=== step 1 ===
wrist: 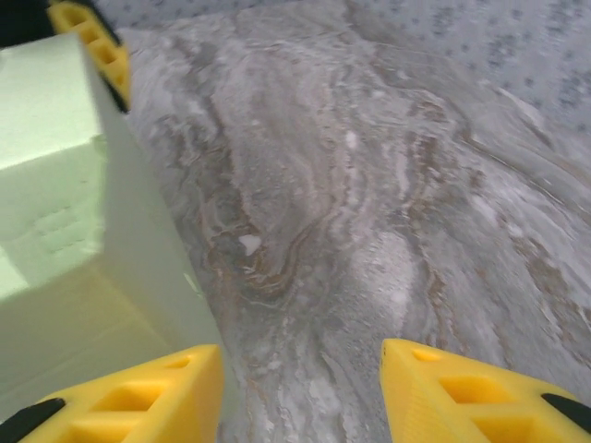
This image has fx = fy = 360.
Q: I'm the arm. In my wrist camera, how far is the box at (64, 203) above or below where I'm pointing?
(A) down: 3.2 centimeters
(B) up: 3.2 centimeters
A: (B)
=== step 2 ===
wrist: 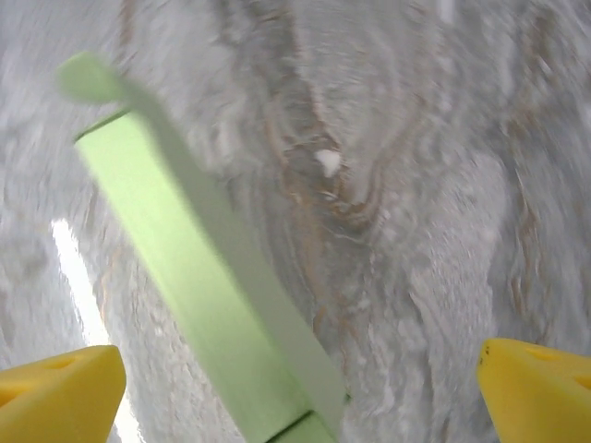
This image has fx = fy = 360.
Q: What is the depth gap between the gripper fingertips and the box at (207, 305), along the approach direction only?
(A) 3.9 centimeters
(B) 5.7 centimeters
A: (A)
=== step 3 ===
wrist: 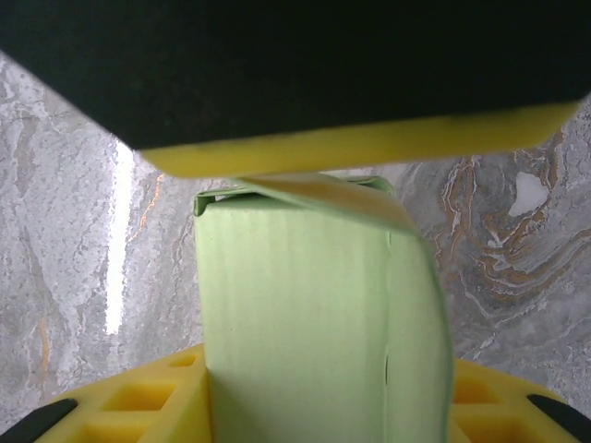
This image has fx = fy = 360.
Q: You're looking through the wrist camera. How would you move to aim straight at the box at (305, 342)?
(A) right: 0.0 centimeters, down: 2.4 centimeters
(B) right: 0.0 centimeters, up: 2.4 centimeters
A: (B)
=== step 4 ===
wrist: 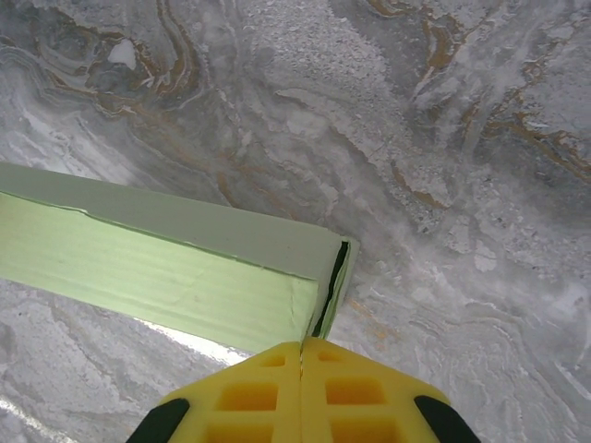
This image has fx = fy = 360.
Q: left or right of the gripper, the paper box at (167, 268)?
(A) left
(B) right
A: (A)
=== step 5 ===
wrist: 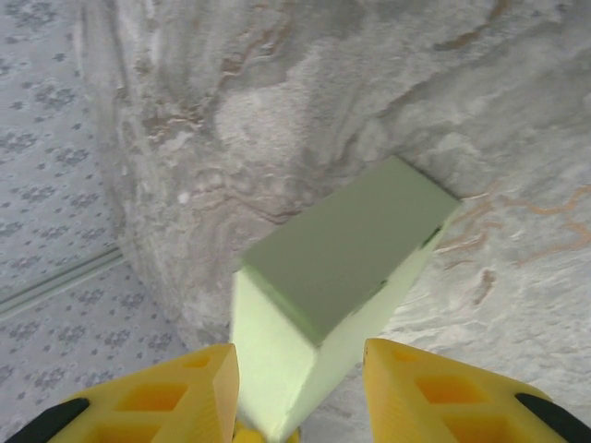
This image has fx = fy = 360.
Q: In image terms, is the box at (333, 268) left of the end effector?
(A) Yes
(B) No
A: (B)
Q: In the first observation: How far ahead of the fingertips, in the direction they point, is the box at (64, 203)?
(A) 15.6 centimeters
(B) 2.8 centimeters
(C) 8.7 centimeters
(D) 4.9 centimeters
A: (B)
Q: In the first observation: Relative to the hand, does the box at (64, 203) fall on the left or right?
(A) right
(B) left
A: (B)
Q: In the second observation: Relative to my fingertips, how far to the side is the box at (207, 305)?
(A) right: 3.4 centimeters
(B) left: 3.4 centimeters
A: (B)
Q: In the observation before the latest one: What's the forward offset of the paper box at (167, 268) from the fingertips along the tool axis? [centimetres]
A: 1.7 centimeters
